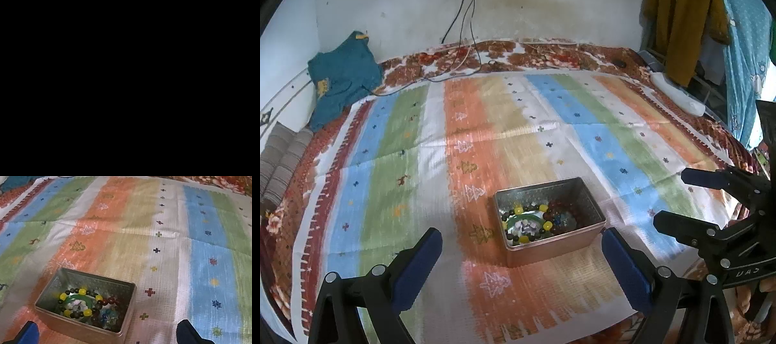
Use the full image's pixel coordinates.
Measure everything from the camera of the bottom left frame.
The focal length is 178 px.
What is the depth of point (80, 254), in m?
0.42
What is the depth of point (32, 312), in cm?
31.5
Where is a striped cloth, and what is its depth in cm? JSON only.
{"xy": [211, 260], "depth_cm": 37.1}
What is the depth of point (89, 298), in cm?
32.6
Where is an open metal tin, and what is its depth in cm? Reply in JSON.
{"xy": [50, 289], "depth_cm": 29.2}
